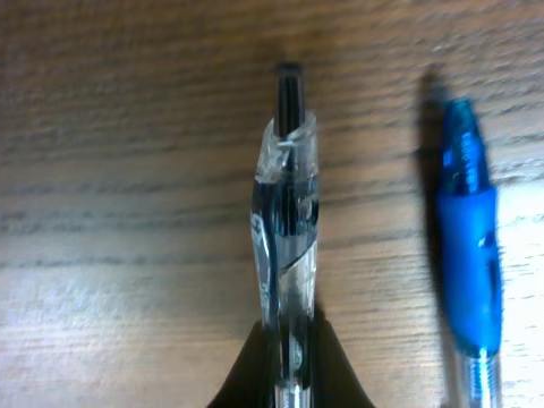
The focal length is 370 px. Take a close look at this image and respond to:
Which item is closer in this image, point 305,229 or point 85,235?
point 305,229

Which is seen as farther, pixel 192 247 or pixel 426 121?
pixel 192 247

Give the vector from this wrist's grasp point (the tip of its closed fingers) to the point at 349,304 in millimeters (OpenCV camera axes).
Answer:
(14, -9, -1)

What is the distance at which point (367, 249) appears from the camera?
0.282 ft

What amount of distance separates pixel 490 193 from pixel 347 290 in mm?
41

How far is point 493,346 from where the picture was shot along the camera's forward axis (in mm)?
80

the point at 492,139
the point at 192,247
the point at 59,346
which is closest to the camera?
the point at 492,139

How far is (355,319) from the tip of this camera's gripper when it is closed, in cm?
1.7

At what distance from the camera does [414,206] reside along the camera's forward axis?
0.263ft

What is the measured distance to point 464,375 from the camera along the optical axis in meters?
0.093

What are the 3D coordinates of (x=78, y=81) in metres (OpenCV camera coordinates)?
(-0.040, -0.026, 0.079)

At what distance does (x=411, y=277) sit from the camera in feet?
0.287

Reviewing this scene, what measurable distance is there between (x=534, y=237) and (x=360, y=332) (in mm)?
48

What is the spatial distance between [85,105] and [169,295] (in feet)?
0.166

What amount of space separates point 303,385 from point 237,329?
0.027 metres

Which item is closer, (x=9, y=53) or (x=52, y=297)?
(x=9, y=53)

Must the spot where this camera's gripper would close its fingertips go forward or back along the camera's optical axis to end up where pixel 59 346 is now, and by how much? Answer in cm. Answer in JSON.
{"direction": "forward", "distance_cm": 1.9}

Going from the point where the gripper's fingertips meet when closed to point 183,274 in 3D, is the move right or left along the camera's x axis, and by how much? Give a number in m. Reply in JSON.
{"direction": "left", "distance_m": 0.029}

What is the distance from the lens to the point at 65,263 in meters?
0.100

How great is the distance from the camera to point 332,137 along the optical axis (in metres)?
0.076

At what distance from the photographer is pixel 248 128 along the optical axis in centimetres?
7.8

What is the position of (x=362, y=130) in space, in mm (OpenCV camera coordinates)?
(19, -15, 75)

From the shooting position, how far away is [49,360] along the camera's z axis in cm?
11.7

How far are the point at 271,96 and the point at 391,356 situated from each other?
75 millimetres

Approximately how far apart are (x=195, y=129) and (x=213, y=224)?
0.023 m

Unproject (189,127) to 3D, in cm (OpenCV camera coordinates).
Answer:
(-1.7, -1.6, 8.0)

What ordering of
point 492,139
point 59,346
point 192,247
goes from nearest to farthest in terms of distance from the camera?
point 492,139 → point 192,247 → point 59,346
